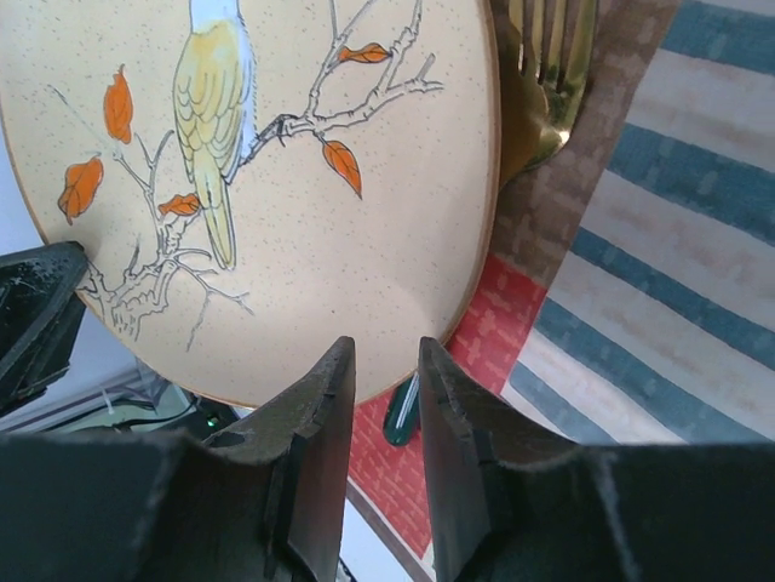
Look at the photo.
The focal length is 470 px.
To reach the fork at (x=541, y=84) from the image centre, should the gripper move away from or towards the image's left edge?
Away from.
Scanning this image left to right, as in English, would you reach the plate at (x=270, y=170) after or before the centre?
Before.
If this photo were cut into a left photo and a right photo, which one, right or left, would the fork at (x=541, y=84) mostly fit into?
Right.
